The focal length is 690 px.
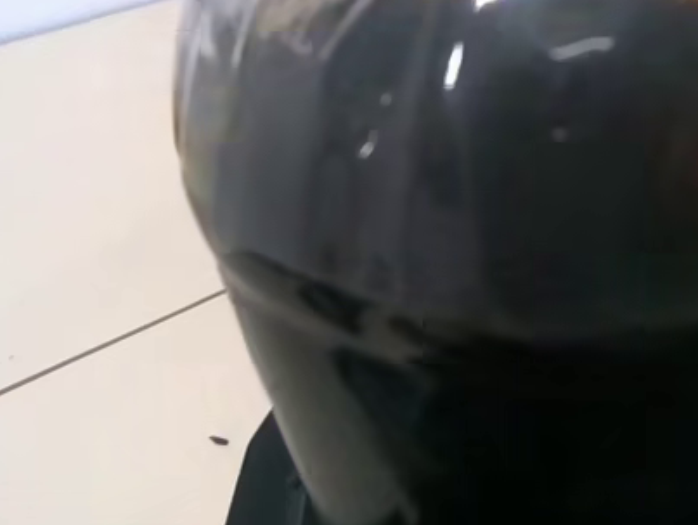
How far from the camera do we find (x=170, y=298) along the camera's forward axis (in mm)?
244

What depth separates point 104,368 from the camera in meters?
0.226

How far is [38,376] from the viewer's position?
0.228m

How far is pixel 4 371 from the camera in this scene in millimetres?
230

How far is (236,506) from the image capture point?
0.235 feet

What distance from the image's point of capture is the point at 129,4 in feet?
1.795

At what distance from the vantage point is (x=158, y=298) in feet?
0.804

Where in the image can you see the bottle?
(562, 243)

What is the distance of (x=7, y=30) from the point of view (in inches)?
20.24

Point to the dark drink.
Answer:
(529, 156)
